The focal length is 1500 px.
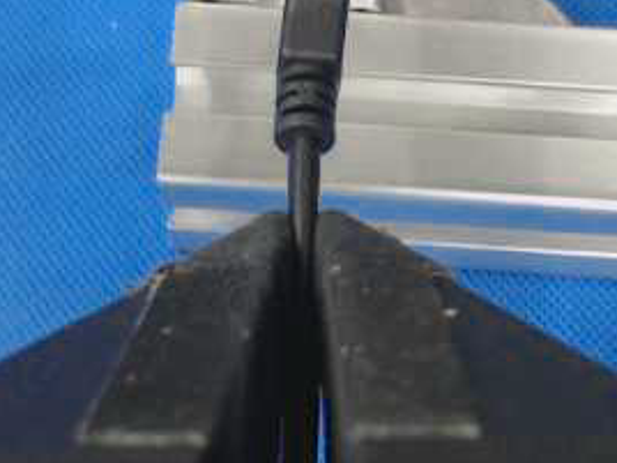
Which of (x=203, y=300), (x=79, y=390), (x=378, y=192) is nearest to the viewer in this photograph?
(x=79, y=390)

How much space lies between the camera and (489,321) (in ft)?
0.361

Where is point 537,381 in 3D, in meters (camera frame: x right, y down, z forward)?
(0.015, 0.010, 0.095)

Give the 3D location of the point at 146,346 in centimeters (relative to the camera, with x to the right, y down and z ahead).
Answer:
(-1.1, 0.8, 10.4)

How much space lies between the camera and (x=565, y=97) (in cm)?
22.4

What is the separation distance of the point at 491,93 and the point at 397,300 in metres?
0.114

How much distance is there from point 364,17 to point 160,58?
4.6cm

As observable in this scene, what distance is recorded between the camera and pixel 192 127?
0.217m

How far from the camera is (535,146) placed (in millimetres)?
217

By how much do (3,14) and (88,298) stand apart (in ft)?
0.183

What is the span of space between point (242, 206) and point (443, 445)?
5.47 inches

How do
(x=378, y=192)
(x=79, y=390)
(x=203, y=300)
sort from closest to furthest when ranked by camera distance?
1. (x=79, y=390)
2. (x=203, y=300)
3. (x=378, y=192)

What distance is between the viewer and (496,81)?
223 mm

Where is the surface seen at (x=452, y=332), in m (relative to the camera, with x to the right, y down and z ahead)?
(0.010, 0.007, 0.107)

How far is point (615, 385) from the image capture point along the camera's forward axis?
0.309 ft

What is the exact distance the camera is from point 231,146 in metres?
0.216

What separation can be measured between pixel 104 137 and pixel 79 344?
149 millimetres

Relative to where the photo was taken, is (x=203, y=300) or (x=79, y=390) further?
(x=203, y=300)

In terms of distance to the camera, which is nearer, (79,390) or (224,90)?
(79,390)

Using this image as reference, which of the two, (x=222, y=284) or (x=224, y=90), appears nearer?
(x=222, y=284)

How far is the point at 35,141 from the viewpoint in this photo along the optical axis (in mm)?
249

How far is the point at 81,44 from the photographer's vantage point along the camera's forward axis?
0.844 feet
